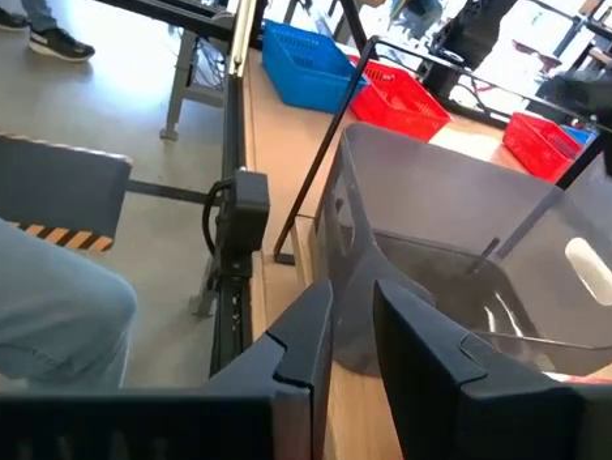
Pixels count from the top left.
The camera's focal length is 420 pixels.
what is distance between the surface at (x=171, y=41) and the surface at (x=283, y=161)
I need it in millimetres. 2572 mm.
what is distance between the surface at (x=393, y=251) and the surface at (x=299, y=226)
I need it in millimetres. 98 mm.
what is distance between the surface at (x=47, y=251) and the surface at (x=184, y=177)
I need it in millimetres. 1275 mm.
